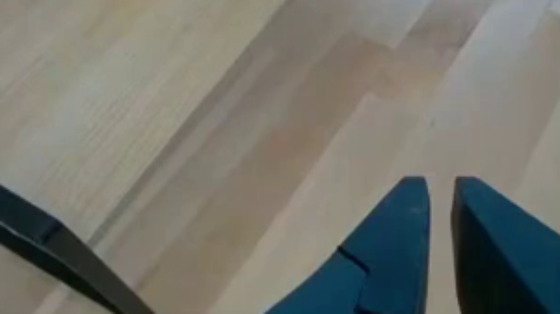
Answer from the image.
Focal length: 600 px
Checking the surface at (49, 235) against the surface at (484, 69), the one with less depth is the surface at (49, 235).
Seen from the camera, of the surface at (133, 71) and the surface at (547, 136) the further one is the surface at (547, 136).
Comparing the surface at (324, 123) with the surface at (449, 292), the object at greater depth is the surface at (324, 123).
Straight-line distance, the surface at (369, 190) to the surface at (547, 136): 15.3 cm.
